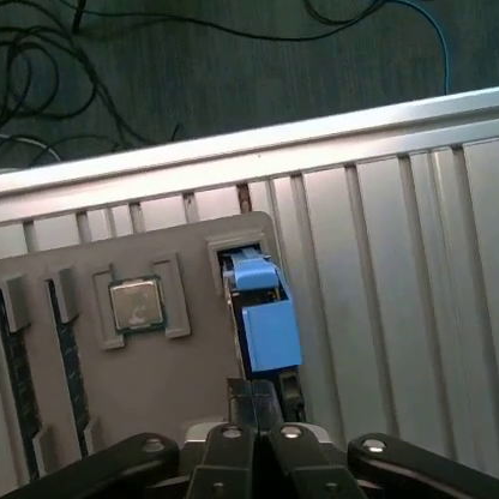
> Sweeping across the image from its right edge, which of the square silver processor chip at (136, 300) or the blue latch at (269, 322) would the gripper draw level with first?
the blue latch
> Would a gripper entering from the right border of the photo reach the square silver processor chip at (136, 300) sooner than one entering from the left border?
no
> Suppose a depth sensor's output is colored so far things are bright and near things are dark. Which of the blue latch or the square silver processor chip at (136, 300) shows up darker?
the blue latch
